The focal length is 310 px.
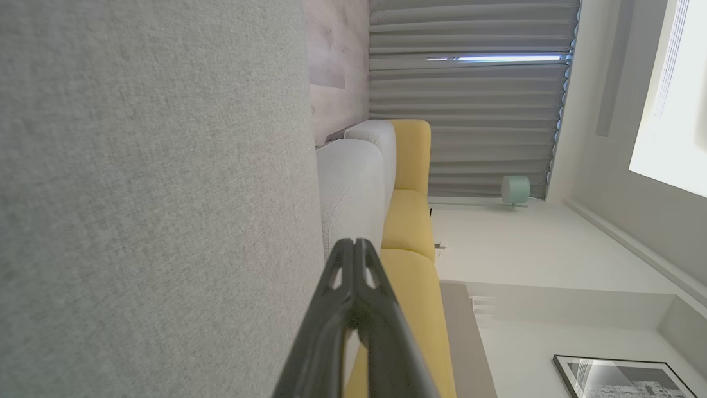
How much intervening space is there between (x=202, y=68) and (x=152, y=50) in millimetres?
32

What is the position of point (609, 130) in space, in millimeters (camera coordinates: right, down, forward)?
(2403, -642, 2934)

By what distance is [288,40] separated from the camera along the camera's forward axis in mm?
291

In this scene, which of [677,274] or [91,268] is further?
[677,274]

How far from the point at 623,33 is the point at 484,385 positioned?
3370 mm

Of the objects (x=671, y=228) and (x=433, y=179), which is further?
(x=433, y=179)

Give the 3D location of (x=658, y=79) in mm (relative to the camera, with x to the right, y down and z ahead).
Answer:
(2352, -926, 2383)

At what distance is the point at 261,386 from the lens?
0.218 metres

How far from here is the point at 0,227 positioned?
81mm

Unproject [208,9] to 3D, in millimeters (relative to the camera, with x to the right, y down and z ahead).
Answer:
(-76, -99, 169)

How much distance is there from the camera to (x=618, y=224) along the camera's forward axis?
2.672 meters

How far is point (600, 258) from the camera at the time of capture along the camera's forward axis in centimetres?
222.3

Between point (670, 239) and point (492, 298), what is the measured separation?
1419 millimetres

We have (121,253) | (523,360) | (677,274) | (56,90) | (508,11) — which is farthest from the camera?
(508,11)

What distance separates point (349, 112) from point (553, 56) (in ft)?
7.590

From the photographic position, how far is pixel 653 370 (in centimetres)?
151.2

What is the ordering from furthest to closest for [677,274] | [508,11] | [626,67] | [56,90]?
[508,11], [626,67], [677,274], [56,90]

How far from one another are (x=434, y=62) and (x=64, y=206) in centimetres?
375.0

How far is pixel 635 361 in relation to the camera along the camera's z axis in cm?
157.6

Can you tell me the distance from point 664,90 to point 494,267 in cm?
196.1

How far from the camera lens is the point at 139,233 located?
0.124 m

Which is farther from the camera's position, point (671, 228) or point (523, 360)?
point (671, 228)

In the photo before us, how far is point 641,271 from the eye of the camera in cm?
203.4
